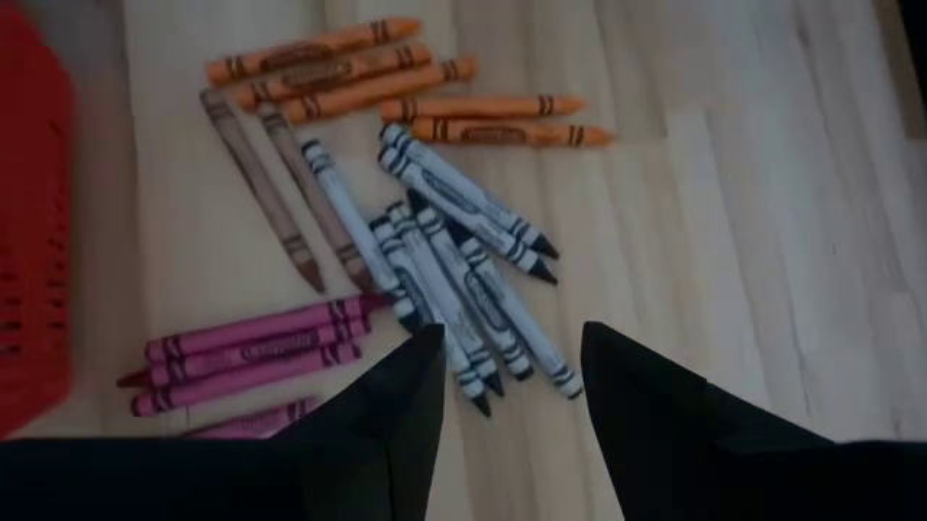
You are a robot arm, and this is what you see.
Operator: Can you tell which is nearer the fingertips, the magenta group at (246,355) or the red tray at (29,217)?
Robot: magenta group
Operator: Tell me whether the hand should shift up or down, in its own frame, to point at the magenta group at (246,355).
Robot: down
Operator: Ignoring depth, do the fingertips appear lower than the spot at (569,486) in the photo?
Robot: no
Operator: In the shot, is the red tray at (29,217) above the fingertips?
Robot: yes
